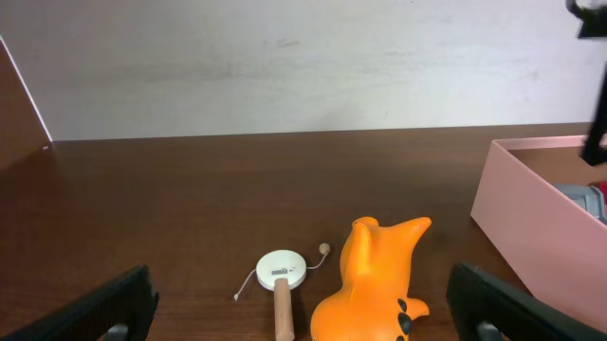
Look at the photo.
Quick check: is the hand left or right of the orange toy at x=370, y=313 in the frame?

left

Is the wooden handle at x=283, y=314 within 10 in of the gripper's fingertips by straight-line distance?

Yes

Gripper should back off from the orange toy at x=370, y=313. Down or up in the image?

up

